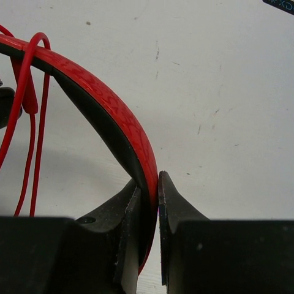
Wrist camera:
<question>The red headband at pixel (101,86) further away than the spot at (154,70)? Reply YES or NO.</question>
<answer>NO</answer>
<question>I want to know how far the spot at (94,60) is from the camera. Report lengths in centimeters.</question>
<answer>35.3 centimeters</answer>
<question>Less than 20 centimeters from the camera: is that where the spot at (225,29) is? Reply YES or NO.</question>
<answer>NO</answer>
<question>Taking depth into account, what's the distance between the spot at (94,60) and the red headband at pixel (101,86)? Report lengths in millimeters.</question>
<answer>260 millimeters</answer>
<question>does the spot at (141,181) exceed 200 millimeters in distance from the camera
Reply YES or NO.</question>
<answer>NO</answer>
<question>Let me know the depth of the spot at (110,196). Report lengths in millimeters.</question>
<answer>311 millimeters</answer>
